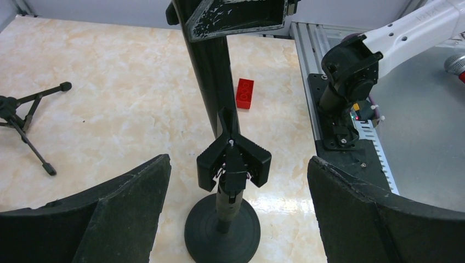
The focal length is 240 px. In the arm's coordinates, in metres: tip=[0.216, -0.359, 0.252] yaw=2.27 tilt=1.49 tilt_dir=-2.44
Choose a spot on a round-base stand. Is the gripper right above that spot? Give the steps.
Round-base stand: at (214, 246)
Spot straight below the gripper: (235, 170)
Gap right in the image ≈ -0.022 m
Gap up in the image ≈ -0.012 m
Image right, in the arm's axes = (cos(yaw), sin(yaw)) = (cos(2.27), sin(2.27)) = (-0.644, 0.765)
Image up, in the arm's axes = (-sin(yaw), cos(yaw)) = (-0.765, -0.644)
Move = gap right · image right + gap up · image up = -0.022 · (-0.644, 0.765) + (-0.012) · (-0.765, -0.644) = (0.023, -0.009) m
New position = tip + move = (0.216, -0.359) + (0.023, -0.009) = (0.239, -0.368) m
Length of the move = √(0.023² + (-0.009)²) = 0.025 m
Lined up (within 0.02 m)? 0.025 ≥ 0.02, so no
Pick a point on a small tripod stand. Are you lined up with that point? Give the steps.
Small tripod stand: at (18, 123)
Spot straight below the gripper: (235, 170)
Gap right in the image ≈ -0.350 m
Gap up in the image ≈ 0.162 m
Image right, in the arm's axes = (cos(yaw), sin(yaw)) = (cos(2.27), sin(2.27)) = (-0.644, 0.765)
Image up, in the arm's axes = (-sin(yaw), cos(yaw)) = (-0.765, -0.644)
Move = gap right · image right + gap up · image up = -0.350 · (-0.644, 0.765) + 0.162 · (-0.765, -0.644) = (0.101, -0.372) m
New position = tip + move = (0.216, -0.359) + (0.101, -0.372) = (0.317, -0.731) m
Length of the move = √(0.101² + (-0.372)²) = 0.385 m
Lined up (within 0.02 m)? 0.385 ≥ 0.02, so no
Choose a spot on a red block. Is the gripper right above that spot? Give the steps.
Red block: at (246, 83)
Spot straight below the gripper: (235, 170)
Gap right in the image ≈ 0.028 m
Gap up in the image ≈ 0.296 m
Image right, in the arm's axes = (cos(yaw), sin(yaw)) = (cos(2.27), sin(2.27)) = (-0.644, 0.765)
Image up, in the arm's axes = (-sin(yaw), cos(yaw)) = (-0.765, -0.644)
Move = gap right · image right + gap up · image up = 0.028 · (-0.644, 0.765) + 0.296 · (-0.765, -0.644) = (-0.244, -0.169) m
New position = tip + move = (0.216, -0.359) + (-0.244, -0.169) = (-0.028, -0.528) m
Length of the move = √((-0.244)² + (-0.169)²) = 0.297 m
Lined up (within 0.02 m)? 0.297 ≥ 0.02, so no
